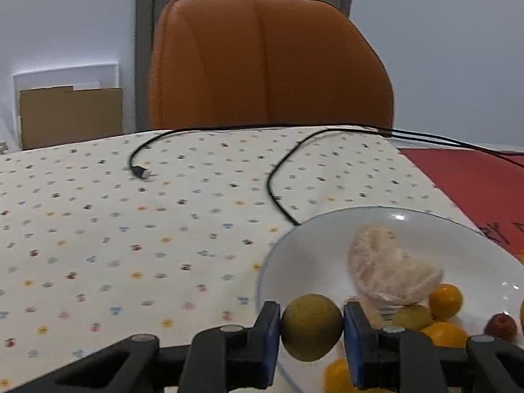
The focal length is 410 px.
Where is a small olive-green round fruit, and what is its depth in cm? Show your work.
Position in the image: (312, 327)
Endpoints: (311, 293), (311, 361)
Span in the image = 361 - 293 = 68 px
True span ≈ 2.3 cm
Depth = focal length * true span / span in the image = 410 * 2.3 / 68 = 13.9 cm
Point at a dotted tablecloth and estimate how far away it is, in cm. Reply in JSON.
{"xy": [45, 244], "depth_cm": 27.7}
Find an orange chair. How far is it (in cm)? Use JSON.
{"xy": [264, 69], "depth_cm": 64.7}
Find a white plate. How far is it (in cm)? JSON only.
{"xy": [319, 244], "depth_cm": 28.7}
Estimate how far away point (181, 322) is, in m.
0.243
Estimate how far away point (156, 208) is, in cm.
34.0
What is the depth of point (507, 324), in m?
0.247
